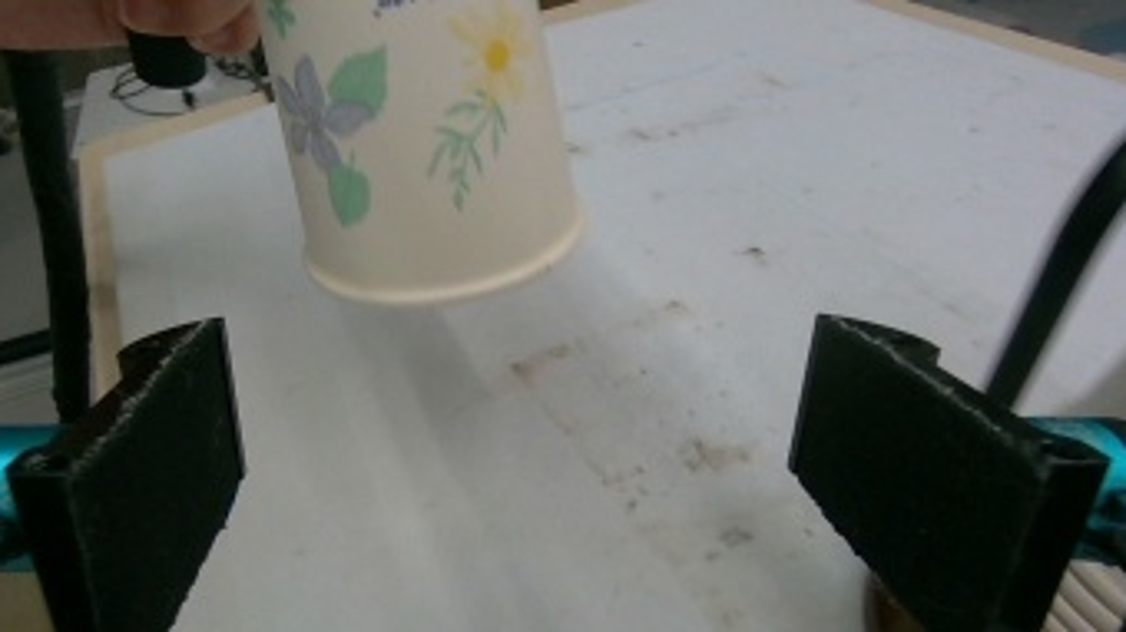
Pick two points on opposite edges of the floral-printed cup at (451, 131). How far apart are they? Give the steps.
True size ≈ 6.0 cm
Opposite edges: (289, 164), (559, 110)
Size in pixels = √((559 − 289)² + (164 − 110)²) = 275 px
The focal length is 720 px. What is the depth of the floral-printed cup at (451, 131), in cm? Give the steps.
Distance = focal length × true size / size in pixels = 720 × 6.0 / 275 = 15.7 cm
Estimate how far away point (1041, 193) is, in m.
0.31
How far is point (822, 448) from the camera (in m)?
0.10
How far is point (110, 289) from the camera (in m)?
0.34
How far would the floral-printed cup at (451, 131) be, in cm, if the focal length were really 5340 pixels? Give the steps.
Distance = focal length × true size / size in pixels = 5340 × 6.0 / 275 = 116.5 cm
